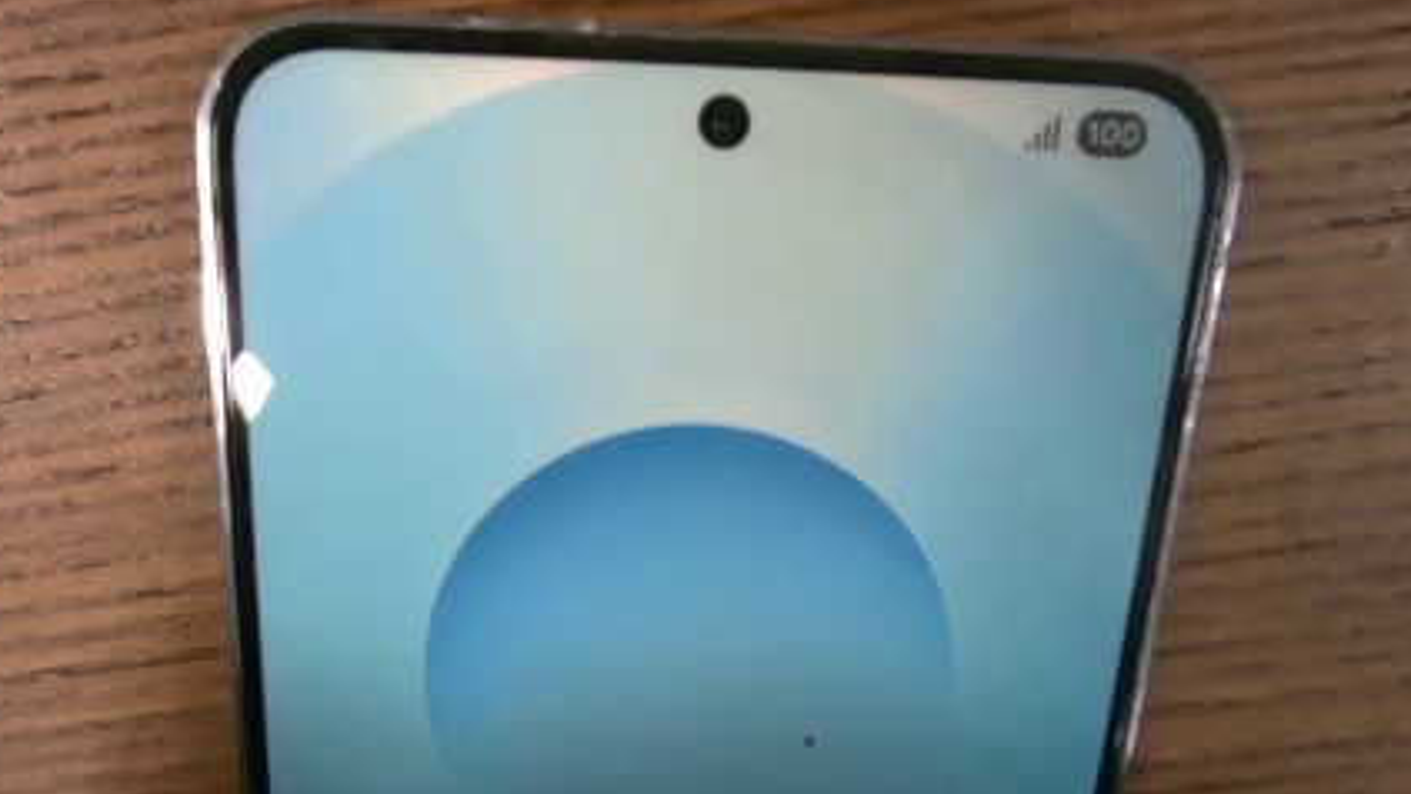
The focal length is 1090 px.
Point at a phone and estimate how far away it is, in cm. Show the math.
Location: (715, 315)
Edge pixels: (231, 582), (1155, 582)
Apparent span = 1155 − 231 = 924 px
Physical span ≈ 7.3 cm
Distance = focal length × physical span / apparent span = 1090 × 7.3 / 924 = 8.6 cm
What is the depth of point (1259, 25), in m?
0.080
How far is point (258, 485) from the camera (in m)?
0.082
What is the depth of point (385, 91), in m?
0.074
